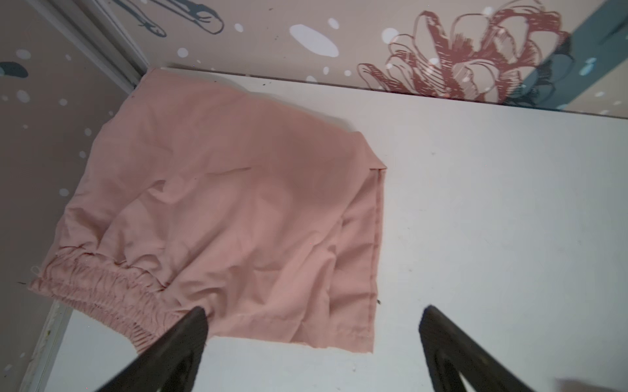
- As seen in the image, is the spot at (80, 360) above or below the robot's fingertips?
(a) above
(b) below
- (b) below
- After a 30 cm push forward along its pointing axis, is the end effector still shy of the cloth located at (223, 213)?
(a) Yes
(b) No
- (b) No
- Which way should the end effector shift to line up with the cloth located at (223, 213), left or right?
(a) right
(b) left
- (b) left
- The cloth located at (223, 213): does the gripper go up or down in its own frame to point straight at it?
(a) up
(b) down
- (b) down
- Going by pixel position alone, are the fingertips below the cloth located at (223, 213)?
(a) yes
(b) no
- (a) yes
